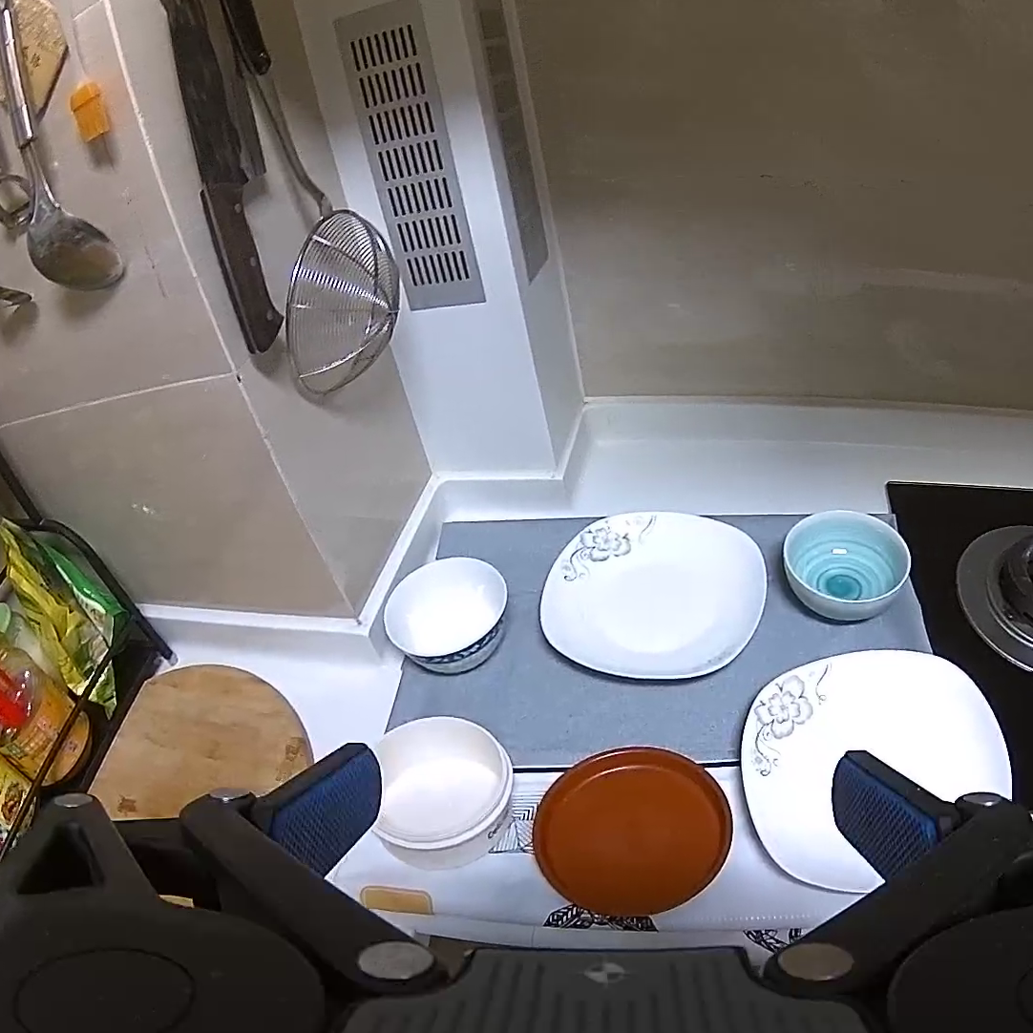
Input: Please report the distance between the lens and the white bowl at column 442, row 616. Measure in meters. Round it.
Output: 0.66m.
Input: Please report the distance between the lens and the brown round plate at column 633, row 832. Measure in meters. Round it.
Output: 0.52m.
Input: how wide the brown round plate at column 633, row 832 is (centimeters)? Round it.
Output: 15cm.
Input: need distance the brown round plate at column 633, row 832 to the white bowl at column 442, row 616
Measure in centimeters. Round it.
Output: 27cm.
